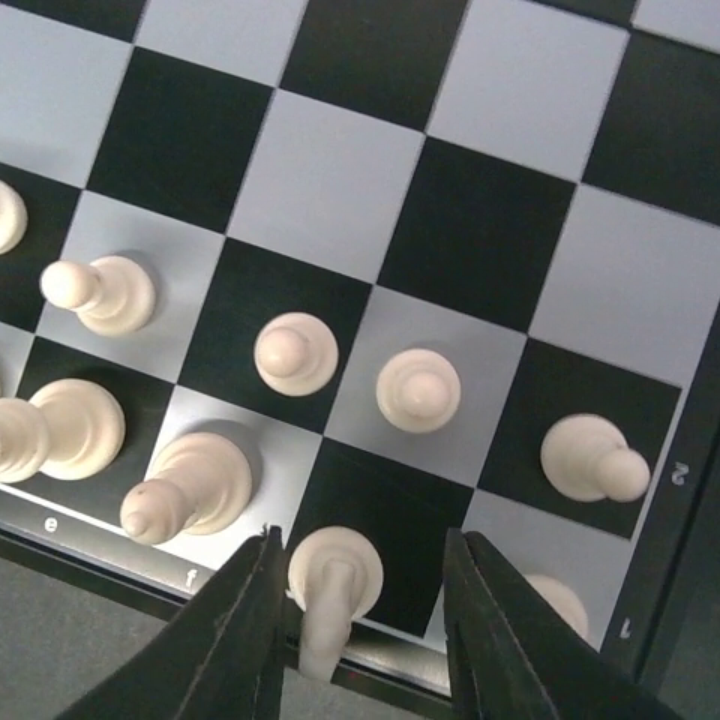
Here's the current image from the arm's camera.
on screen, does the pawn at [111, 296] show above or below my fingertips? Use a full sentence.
The pawn at [111, 296] appears above the fingertips in the picture.

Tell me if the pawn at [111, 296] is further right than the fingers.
no

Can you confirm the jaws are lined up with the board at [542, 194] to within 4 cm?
no

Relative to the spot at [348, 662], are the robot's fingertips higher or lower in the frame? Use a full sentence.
The robot's fingertips are higher in the frame.

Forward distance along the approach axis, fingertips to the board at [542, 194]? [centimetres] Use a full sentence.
Ignoring sideways offset, the board at [542, 194] is ahead of the fingertips along the approach axis by 4.6 cm.

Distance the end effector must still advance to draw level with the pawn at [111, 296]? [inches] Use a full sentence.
Depth-wise, along the approach, the pawn at [111, 296] lies in front of the fingers by 1.4 in.

